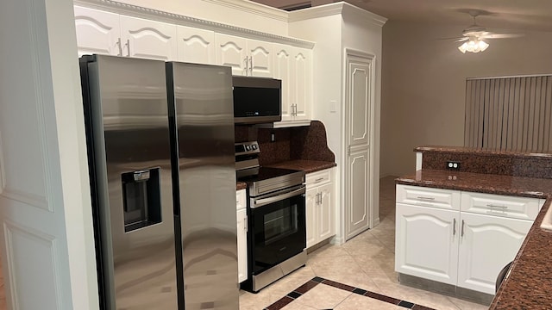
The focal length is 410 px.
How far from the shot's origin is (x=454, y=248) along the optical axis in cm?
300

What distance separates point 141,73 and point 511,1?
375 cm

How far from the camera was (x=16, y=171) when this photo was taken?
2.13 m

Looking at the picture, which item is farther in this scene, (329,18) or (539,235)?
(329,18)

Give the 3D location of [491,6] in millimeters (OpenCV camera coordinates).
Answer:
(2353, -1627, 4445)

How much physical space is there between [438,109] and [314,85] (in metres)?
4.01

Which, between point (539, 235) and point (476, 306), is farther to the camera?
point (476, 306)

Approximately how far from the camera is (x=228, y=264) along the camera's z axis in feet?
8.87

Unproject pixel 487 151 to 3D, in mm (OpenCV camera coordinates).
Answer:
(1692, -24, 3248)

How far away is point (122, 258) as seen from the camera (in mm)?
2092

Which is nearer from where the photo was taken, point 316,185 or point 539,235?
point 539,235

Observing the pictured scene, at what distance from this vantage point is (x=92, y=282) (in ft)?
6.57

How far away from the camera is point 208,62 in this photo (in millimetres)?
3127

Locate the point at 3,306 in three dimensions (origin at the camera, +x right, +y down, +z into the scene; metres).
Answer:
(-2.19, 1.22, 3.26)

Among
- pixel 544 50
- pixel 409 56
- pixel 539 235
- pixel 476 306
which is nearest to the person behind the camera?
pixel 539 235

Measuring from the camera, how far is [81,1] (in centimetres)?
233

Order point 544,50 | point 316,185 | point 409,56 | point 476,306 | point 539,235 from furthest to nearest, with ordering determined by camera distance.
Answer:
point 409,56, point 544,50, point 316,185, point 476,306, point 539,235

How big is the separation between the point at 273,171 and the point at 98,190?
1.78 meters

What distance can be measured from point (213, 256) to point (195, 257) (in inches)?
5.7

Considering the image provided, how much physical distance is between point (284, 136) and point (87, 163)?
107 inches

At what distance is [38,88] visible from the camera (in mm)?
1841

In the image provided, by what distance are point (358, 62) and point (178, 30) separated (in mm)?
2184

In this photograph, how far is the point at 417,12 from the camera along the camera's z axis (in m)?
5.64
